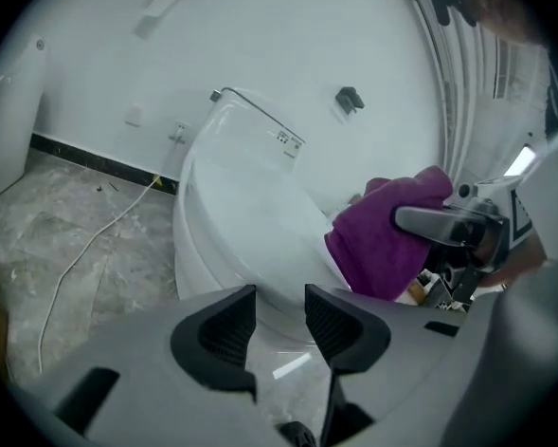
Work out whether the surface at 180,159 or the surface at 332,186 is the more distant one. the surface at 332,186
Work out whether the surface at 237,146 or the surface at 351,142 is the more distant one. the surface at 351,142
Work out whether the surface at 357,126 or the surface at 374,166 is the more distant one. the surface at 374,166
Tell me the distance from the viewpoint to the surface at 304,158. 90.0 cm
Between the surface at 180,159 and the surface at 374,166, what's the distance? 159.3 cm
